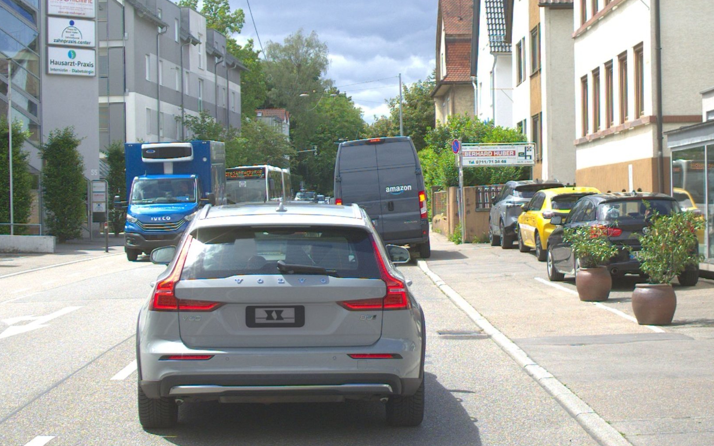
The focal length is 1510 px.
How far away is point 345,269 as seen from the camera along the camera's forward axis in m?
10.6

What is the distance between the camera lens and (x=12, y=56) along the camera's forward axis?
178ft

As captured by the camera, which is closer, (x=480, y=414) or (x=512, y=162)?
(x=480, y=414)

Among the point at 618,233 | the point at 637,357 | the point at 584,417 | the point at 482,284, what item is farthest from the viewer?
the point at 482,284

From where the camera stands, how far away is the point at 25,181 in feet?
144

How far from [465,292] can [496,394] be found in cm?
1150

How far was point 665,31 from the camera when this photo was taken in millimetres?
30748

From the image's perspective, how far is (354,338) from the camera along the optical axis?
8915 mm

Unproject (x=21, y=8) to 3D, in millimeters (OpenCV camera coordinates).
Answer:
(-12055, -7645, 54147)

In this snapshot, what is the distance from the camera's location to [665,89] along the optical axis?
101ft

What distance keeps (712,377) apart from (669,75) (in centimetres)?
1933

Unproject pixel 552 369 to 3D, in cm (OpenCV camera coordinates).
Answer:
(170, 127, 1313)

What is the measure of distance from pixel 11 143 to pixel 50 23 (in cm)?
1076

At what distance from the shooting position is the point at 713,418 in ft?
33.0

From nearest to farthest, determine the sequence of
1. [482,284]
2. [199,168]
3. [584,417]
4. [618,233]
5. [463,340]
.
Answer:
[584,417]
[463,340]
[618,233]
[482,284]
[199,168]

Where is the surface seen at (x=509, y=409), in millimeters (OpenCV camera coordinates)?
(1103, 1335, 10910)

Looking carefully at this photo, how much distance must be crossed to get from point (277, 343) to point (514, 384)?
395cm

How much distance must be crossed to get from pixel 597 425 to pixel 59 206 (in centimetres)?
4378

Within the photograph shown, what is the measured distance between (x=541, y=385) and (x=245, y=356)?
4.08 metres

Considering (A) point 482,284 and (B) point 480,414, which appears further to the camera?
(A) point 482,284

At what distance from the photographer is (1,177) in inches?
1781

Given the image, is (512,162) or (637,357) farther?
(512,162)

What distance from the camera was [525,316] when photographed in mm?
18910
